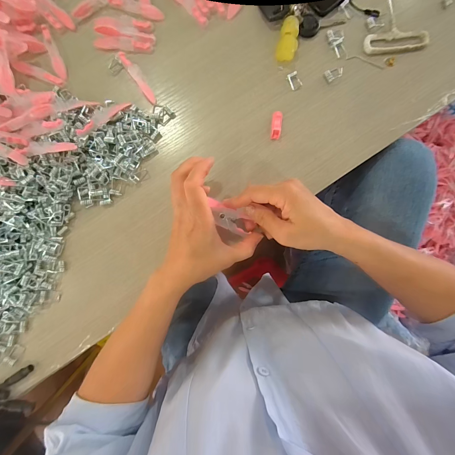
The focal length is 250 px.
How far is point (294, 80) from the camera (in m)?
0.319
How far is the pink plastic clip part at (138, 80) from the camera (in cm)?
32.3
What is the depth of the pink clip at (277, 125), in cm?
31.8
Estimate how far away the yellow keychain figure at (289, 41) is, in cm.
32.2
